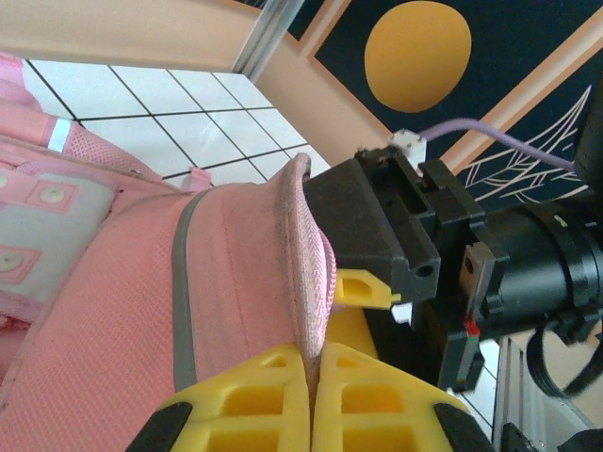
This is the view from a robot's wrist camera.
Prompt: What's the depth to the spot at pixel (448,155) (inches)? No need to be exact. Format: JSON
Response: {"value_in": 26}

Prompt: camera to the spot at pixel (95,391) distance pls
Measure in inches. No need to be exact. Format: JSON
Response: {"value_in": 6}

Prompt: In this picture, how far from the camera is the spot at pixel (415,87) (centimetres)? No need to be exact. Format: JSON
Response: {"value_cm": 65}

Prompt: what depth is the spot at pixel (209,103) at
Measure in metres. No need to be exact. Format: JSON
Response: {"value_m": 0.59}

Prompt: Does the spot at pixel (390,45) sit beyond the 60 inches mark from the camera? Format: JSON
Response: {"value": false}

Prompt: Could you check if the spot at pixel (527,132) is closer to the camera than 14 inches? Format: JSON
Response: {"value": false}

